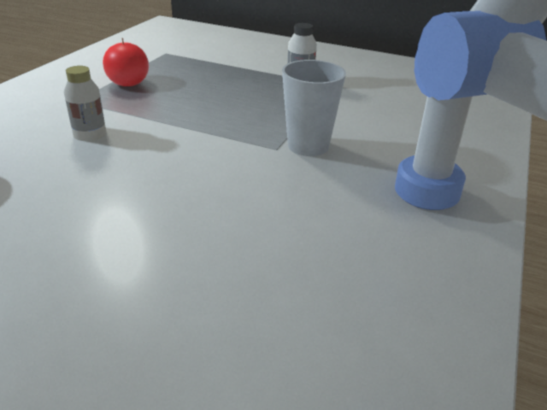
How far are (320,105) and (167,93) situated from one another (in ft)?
1.04

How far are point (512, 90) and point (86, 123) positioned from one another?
21.68 inches

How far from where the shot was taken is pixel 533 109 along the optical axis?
0.35 meters

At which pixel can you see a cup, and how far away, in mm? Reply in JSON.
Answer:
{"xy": [311, 104], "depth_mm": 656}

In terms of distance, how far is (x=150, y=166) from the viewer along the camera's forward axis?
0.67 meters

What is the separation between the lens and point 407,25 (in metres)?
1.09

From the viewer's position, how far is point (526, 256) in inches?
58.27

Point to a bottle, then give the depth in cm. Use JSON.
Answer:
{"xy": [84, 104], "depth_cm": 69.5}

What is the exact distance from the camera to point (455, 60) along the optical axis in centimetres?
35.8

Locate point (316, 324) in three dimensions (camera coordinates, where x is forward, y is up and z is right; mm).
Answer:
(464, -106, 38)

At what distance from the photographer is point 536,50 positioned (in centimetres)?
33.8

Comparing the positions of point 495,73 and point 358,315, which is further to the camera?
point 358,315

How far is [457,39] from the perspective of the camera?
352mm

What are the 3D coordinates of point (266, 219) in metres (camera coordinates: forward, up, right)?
(0.588, -0.017, -0.008)

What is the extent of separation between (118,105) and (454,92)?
0.59 meters

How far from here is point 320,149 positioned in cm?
70.6

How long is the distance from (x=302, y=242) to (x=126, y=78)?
46.6 centimetres
